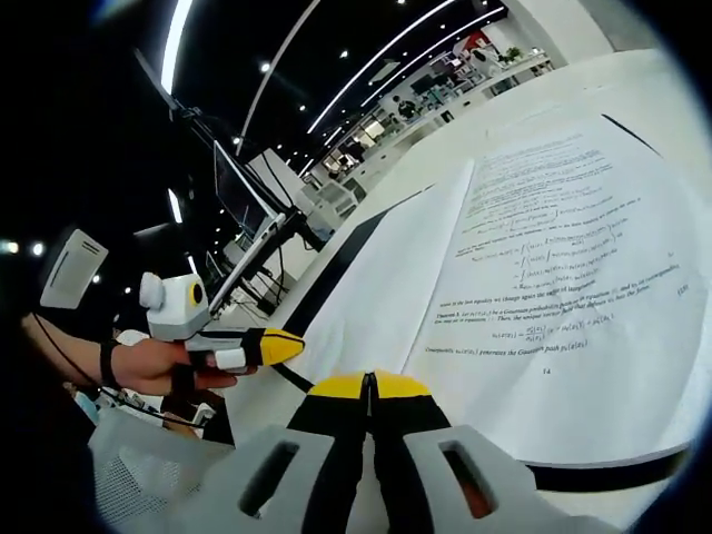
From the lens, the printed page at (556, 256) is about 88 millimeters away.
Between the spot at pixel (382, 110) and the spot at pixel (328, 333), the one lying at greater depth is the spot at pixel (382, 110).
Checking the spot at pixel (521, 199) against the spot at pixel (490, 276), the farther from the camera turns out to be the spot at pixel (521, 199).
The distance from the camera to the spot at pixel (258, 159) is 4119 millimeters.
